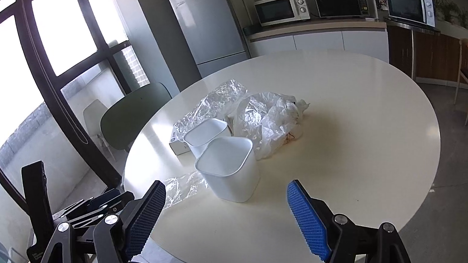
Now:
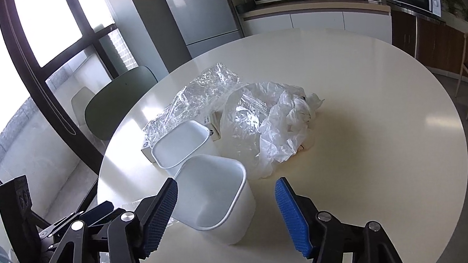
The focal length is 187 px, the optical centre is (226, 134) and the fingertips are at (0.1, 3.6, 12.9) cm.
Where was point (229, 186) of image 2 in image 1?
[241, 152]
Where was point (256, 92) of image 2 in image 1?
[259, 99]
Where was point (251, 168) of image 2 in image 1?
[256, 150]
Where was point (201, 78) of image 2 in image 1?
[219, 90]
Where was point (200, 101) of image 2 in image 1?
[218, 105]
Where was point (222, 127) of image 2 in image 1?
[234, 125]
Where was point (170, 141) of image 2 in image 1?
[196, 132]
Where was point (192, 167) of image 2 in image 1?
[215, 144]
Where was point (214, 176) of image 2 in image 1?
[230, 148]
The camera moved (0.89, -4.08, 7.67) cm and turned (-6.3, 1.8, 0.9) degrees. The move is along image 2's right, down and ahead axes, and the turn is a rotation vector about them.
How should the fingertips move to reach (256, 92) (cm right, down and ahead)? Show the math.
Match in image 1: (259, 99)
Lens distortion: small
Without the rotation = (259, 99) rotated by (6.3, -1.8, -0.9) degrees = (253, 77)
Parallax in y = 77 − 92 = -15 px
Pixels from centre = 77 − 134 = -57 px
Depth = (focal length × move down − pixels from centre × move ahead) / parallax = (187 × (-4.08) − (-57) × 7.67) / (-15) = (-762.96 − (-437.19)) / (-15) = -325.77 / (-15) = 21.7 cm
Right of the camera ≈ 3.6 cm
Down from the camera ≈ -5.1 cm
From the fingertips = (right, down, depth) − fingertips = (3.6, -5.1, 21.7) − (0.1, 3.6, 12.9) = (3.5, -8.7, 8.8) cm
Between the fingers? no
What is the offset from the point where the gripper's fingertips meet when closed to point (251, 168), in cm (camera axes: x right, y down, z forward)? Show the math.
Match in image 1: (256, 150)
Lens distortion: small
Without the rotation = (256, 150) rotated by (6.3, -1.8, -0.9) degrees = (250, 129)
Parallax in y = 129 − 168 = -39 px
Pixels from centre = 129 − 134 = -5 px
Depth = (focal length × move down − pixels from centre × move ahead) / parallax = (187 × (-4.08) − (-5) × 7.67) / (-39) = (-762.96 − (-38.35)) / (-39) = -724.61 / (-39) = 18.6 cm
Right of the camera = (x − centre x) × depth / focal length = (251 − 226) × 18.6 / 187 = 2.5 cm
Down from the camera = (y − centre y) × depth / focal length = (168 − 134) × 18.6 / 187 = 3.4 cm
From the fingertips = (right, down, depth) − fingertips = (2.5, 3.4, 18.6) − (0.1, 3.6, 12.9) = (2.4, -0.2, 5.7) cm
Between the fingers? no
